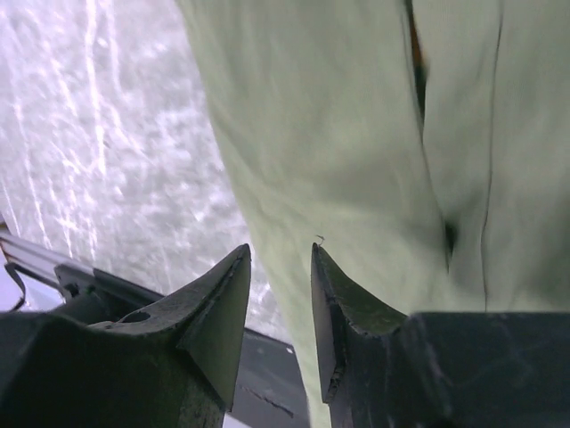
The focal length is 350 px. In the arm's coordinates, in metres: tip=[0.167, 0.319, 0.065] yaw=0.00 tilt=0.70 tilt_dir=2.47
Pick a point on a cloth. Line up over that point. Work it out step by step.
Cloth: at (331, 155)
Going straight down, the gripper lands at: (341, 207)
Gap right in the image ≈ -0.007 m
Gap up in the image ≈ 0.028 m
Image right, in the arm's axes = (cos(yaw), sin(yaw)) = (cos(0.00), sin(0.00)) = (1.000, 0.000)
Image up, in the arm's axes = (-sin(yaw), cos(yaw)) = (0.000, 1.000)
Move = gap right · image right + gap up · image up = -0.007 · (1.000, 0.000) + 0.028 · (0.000, 1.000) = (-0.007, 0.028) m
Target = tip + move = (0.167, 0.319) + (-0.007, 0.028) = (0.160, 0.347) m
Length of the move = √((-0.007)² + 0.028²) = 0.029 m
Lined up before the move (within 0.02 m)? 0.029 ≥ 0.02, so no
